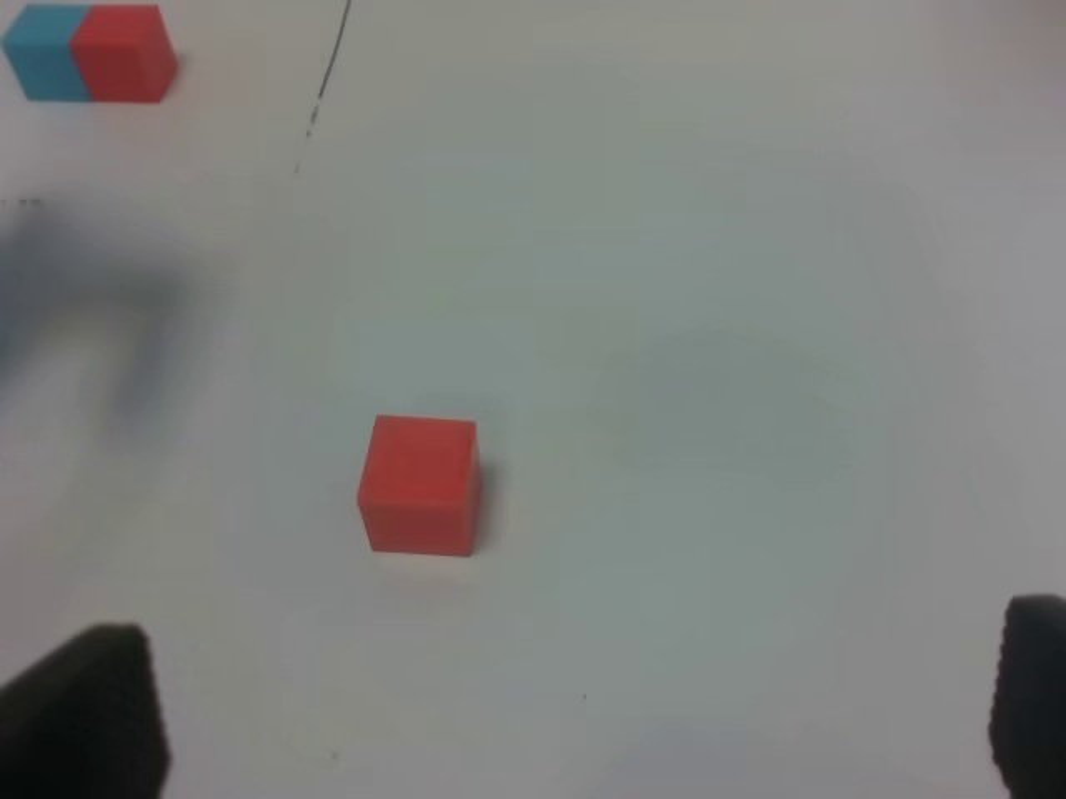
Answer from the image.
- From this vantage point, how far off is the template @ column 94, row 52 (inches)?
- 20.0 inches.
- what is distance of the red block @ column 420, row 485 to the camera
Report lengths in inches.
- 13.2 inches.
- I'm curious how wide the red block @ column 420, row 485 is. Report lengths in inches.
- 1.7 inches.
